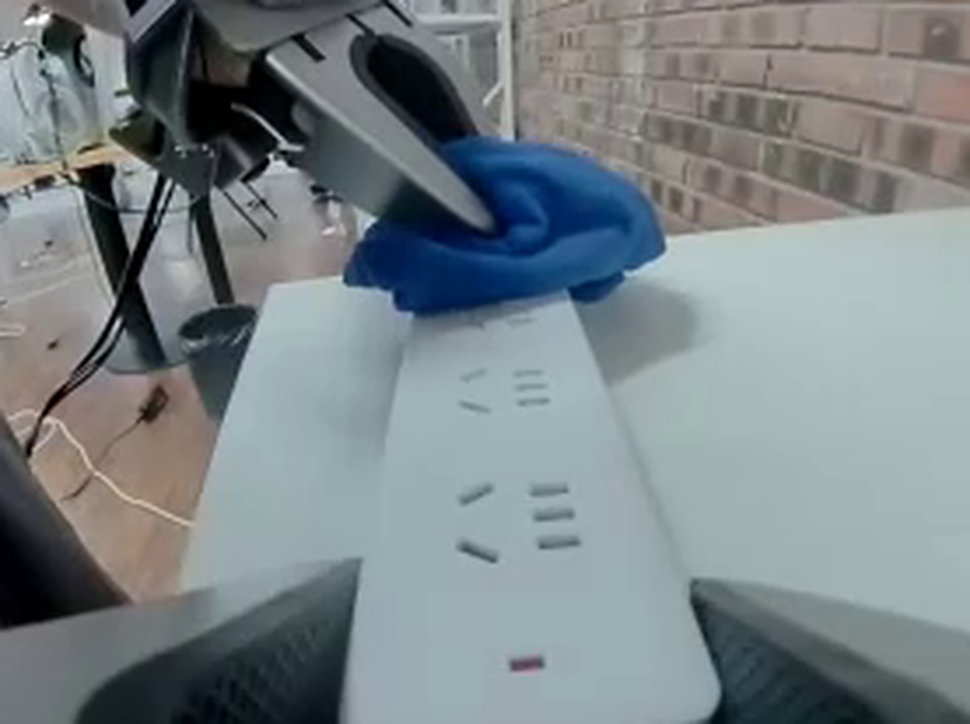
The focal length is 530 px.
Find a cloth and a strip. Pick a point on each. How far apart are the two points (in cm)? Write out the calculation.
Cloth: at (509, 232), depth ≈ 18.8 cm
Strip: at (509, 540), depth ≈ 10.5 cm
Offset in the image plane ≈ 7.5 cm
Depth offset = 18.8 - 10.5 = 8.3 cm
Distance = sqrt(offset in the image plane^2 + depth offset^2) = sqrt(7.5^2 + 8.3^2) = 11.2 cm
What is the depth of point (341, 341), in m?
0.222
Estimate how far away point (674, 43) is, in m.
0.881
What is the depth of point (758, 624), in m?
0.077
